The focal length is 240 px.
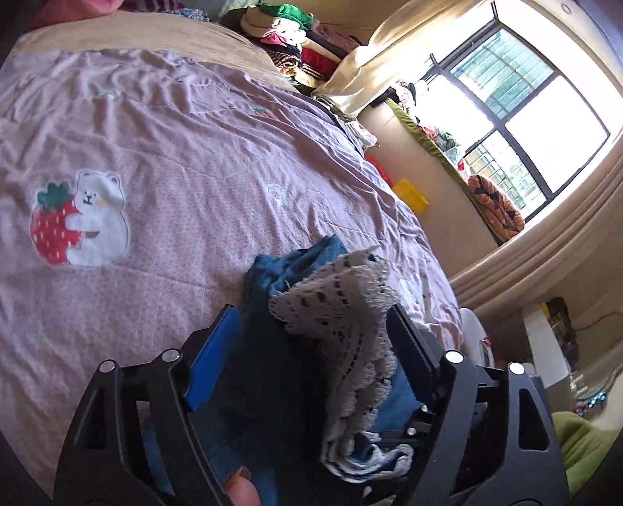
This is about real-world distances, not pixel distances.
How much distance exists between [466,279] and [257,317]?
1.558 meters

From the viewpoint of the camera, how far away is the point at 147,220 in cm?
15.3

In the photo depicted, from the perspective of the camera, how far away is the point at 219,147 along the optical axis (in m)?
0.252

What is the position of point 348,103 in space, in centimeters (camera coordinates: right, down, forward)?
(27.3, -104.5, 149.4)

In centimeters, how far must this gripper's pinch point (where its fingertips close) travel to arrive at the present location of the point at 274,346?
3.7

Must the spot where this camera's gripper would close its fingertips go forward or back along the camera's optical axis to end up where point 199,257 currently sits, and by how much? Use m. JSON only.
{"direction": "forward", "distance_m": 0.040}

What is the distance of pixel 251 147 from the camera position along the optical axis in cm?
29.5

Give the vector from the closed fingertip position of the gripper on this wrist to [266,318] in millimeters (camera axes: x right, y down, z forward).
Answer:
(-28, 11, 19)

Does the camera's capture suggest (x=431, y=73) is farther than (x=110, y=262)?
Yes

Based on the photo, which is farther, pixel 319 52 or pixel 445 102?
pixel 445 102

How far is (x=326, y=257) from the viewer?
0.208 meters

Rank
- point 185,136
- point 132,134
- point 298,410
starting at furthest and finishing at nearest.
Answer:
point 185,136, point 132,134, point 298,410

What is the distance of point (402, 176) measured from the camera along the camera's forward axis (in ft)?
5.426

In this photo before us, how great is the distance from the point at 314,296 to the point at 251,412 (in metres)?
0.082

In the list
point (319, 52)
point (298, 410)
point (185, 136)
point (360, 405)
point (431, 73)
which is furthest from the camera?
point (431, 73)

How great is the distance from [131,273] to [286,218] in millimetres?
182

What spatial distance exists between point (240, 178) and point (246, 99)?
0.951 feet

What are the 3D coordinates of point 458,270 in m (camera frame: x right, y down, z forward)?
(1.037, 0.157, 1.453)

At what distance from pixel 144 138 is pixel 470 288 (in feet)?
5.478

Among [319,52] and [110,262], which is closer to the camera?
[110,262]

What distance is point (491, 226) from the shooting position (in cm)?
128.2

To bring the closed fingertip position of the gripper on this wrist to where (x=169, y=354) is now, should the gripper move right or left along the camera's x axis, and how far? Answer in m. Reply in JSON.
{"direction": "left", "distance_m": 0.049}

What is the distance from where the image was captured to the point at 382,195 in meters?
0.471

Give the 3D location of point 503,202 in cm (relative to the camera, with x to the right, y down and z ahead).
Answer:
(130.7, -30.8, 121.7)

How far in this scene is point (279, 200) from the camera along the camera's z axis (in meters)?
0.283

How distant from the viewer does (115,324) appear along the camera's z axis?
103mm

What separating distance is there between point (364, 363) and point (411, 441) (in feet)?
0.376
